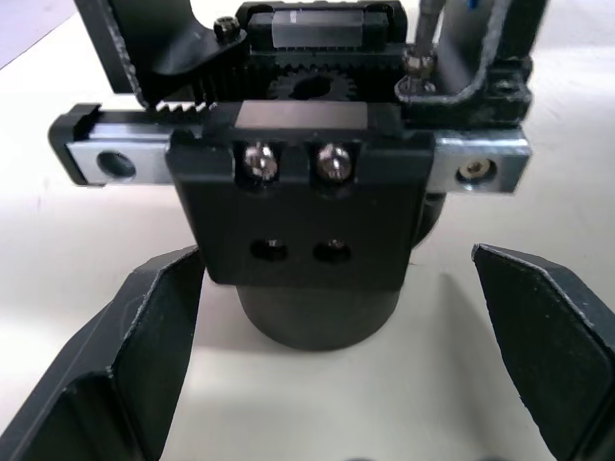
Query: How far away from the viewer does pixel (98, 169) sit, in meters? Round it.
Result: Around 0.06 meters
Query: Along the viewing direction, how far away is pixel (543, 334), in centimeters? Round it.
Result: Around 7 centimeters
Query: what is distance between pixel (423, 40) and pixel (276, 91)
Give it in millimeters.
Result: Around 26 millimeters
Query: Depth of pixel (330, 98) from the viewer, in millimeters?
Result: Around 68 millimeters
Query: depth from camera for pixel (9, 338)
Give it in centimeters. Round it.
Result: Around 10 centimeters
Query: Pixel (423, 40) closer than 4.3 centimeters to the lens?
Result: No
